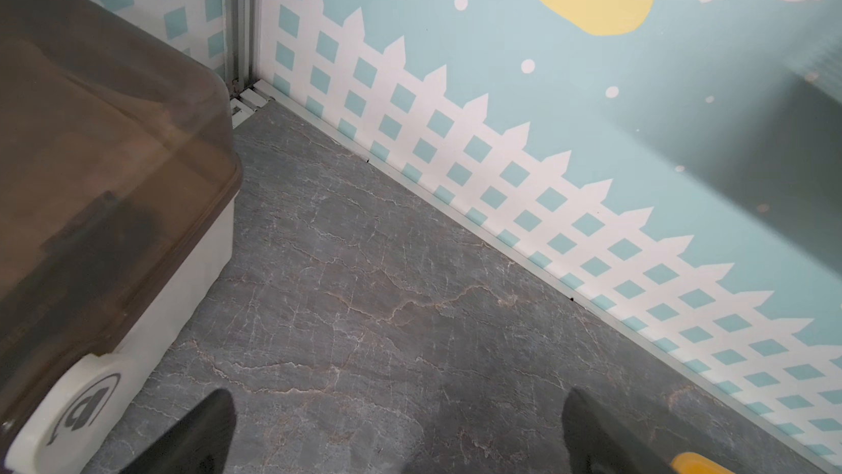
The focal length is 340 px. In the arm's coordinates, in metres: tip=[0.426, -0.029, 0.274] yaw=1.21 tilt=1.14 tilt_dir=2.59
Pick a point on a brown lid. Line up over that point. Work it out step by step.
Brown lid: pixel (36, 185)
Spot straight below the gripper: (280, 458)
Error right in the image ≈ -0.133 m
Error up in the image ≈ 0.073 m
Image right, in the arm's axes = (cos(yaw), sin(yaw)) = (cos(1.21), sin(1.21)) = (0.353, 0.936)
Image up, in the arm's axes = (-sin(yaw), cos(yaw)) = (-0.936, 0.353)
Move = error right · image right + error up · image up = -0.133 · (0.353, 0.936) + 0.073 · (-0.936, 0.353) = (-0.115, -0.099) m
Target = tip + move = (0.426, -0.029) + (-0.115, -0.099) = (0.311, -0.128) m
Distance to move = √((-0.115)² + (-0.099)²) = 0.152 m
Lined up before the move (within 0.02 m)? 0.152 ≥ 0.02, so no
